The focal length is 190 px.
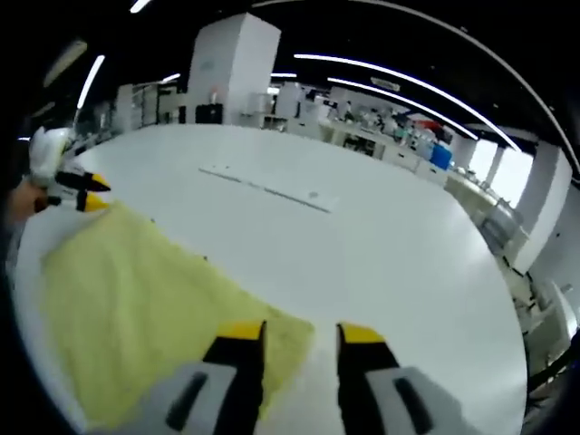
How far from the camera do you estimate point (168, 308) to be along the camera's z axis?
12.0 centimetres

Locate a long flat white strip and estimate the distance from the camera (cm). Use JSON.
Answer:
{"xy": [267, 190], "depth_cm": 31.2}

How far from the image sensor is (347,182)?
39.7 cm

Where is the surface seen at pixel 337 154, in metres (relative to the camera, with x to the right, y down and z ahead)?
(0.135, -0.268, 0.602)

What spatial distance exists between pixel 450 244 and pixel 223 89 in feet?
9.638

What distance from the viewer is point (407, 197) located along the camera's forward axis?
40.6cm

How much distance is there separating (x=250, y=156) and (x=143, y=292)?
1.349 ft

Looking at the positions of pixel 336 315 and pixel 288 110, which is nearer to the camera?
pixel 336 315

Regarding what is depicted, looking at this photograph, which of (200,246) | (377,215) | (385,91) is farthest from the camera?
(385,91)

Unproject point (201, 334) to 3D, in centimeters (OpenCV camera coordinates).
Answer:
(-7.0, 7.4, 11.3)

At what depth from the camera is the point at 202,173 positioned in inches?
13.25

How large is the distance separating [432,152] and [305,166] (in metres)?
2.213

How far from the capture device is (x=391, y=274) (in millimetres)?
198

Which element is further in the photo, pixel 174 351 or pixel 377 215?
pixel 377 215

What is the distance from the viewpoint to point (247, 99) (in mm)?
2325

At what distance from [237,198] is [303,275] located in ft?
0.536

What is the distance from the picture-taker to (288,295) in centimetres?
16.1

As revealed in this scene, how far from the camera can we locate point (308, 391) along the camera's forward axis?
0.317 feet
